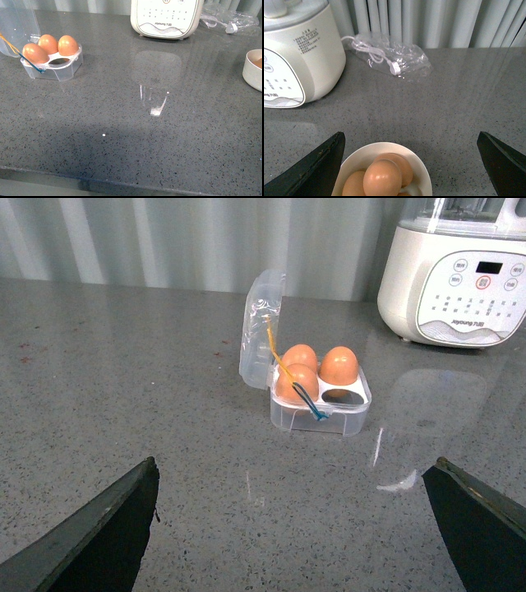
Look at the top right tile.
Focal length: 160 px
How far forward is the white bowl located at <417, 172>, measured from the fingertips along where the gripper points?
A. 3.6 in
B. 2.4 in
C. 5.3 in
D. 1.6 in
B
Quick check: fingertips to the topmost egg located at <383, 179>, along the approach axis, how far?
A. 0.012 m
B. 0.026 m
B
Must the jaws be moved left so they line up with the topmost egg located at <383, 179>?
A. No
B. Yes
B
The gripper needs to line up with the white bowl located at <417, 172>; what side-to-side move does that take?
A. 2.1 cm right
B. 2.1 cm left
A
